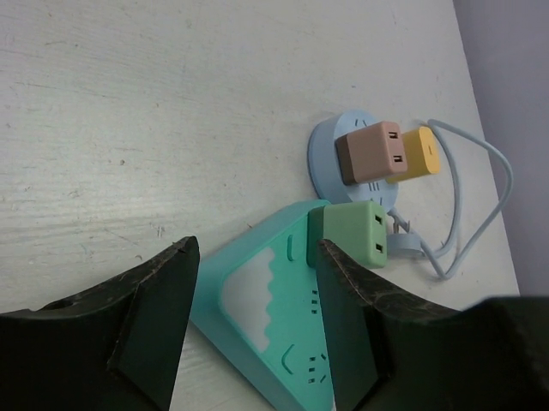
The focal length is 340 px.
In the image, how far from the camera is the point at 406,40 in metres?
0.475

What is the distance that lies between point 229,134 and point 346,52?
0.667 ft

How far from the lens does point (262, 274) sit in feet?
0.629

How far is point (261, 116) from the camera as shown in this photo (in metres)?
0.269

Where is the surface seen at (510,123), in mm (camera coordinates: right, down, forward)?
(459, -161, 629)

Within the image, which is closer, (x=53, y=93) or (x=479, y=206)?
(x=53, y=93)

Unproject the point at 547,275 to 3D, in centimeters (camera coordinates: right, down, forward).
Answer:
(50.4, 12.0, 60.0)

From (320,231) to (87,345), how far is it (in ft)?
0.558

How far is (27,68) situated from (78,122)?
3.3cm

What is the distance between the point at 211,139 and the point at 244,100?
0.049 m

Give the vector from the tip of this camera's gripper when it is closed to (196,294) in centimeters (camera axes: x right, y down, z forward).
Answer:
(-3.2, 2.8, 2.6)

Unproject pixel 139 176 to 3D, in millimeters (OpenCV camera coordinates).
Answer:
(-76, -19, 197)

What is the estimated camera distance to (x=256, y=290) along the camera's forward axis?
18.7 centimetres

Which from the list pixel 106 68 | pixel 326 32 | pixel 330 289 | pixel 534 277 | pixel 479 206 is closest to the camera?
pixel 330 289

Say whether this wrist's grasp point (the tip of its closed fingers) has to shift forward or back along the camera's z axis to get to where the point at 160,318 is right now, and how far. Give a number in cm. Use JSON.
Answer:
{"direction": "back", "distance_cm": 5.0}

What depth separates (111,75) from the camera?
0.647 ft

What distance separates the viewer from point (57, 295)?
0.530 ft

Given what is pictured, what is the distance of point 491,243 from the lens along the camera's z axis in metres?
0.552

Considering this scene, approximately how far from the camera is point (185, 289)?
0.127 m

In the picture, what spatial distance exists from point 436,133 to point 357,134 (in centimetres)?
28.6

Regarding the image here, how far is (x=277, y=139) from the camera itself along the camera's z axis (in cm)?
27.6

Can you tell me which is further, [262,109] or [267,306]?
[262,109]

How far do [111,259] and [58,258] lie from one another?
0.025 m

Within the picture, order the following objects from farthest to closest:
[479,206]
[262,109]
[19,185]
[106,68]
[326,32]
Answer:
[479,206] > [326,32] > [262,109] > [106,68] > [19,185]

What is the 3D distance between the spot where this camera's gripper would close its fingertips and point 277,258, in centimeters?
5.5

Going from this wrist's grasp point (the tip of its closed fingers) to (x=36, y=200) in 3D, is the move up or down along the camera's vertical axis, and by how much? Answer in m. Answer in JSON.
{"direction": "up", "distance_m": 0.021}

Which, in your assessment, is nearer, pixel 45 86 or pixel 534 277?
pixel 45 86
